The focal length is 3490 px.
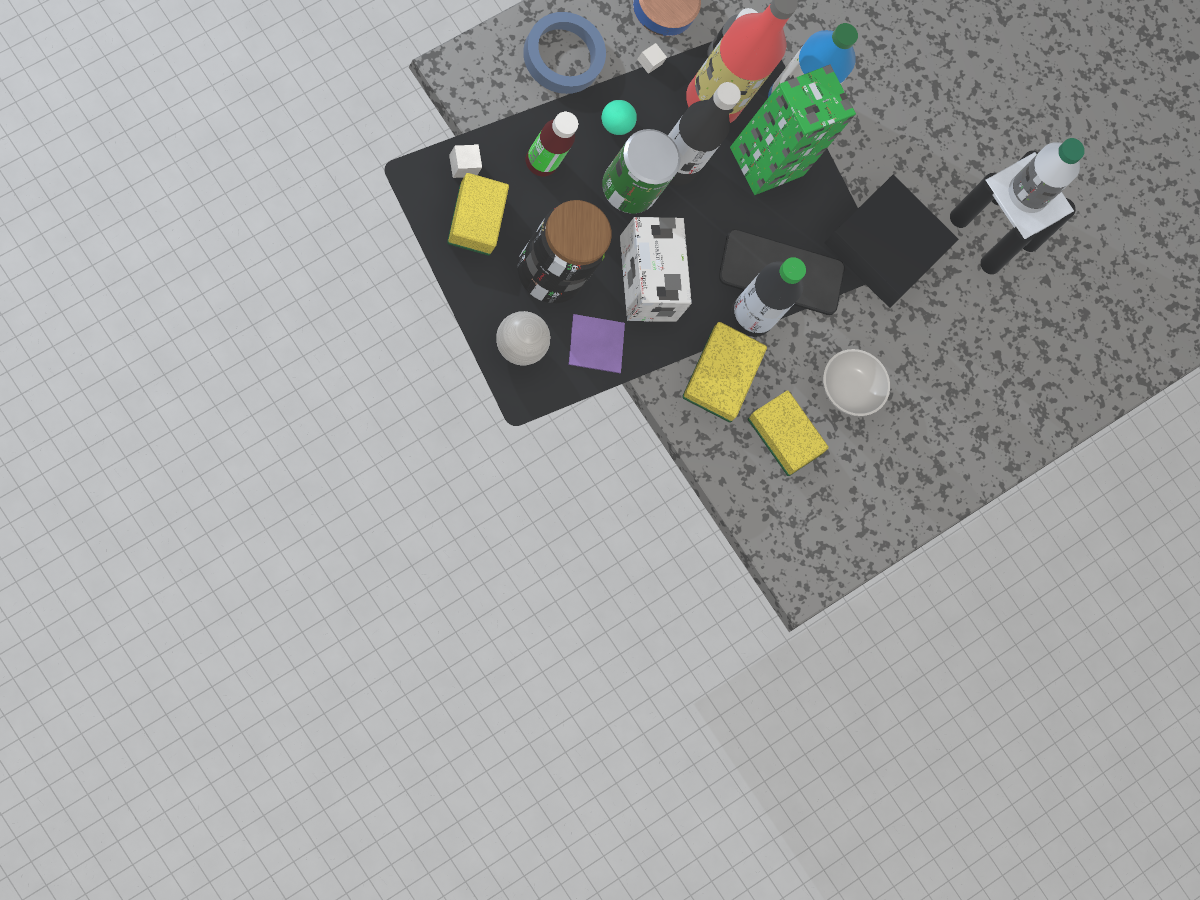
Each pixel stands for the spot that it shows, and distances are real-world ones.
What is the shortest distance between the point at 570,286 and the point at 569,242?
0.285 feet

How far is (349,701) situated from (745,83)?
1.130 m

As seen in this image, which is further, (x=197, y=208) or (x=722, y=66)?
(x=197, y=208)

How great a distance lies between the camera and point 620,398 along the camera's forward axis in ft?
17.081

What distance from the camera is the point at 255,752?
489.6 cm

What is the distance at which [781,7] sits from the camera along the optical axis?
4.253 meters

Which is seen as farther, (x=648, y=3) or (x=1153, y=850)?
(x=1153, y=850)

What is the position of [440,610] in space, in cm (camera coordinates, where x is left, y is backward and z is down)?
(23.0, -503.1, 23.2)

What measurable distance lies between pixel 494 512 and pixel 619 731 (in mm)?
369

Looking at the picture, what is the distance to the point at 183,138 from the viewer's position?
5.148 m

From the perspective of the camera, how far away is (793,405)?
4400 mm

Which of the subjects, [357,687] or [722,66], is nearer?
[722,66]

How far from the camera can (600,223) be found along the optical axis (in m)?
4.273

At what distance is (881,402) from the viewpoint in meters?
4.439

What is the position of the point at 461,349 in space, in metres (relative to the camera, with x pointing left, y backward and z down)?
(0.205, -5.163, -0.149)

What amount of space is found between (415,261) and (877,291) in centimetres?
93.6

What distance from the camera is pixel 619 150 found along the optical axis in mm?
4474
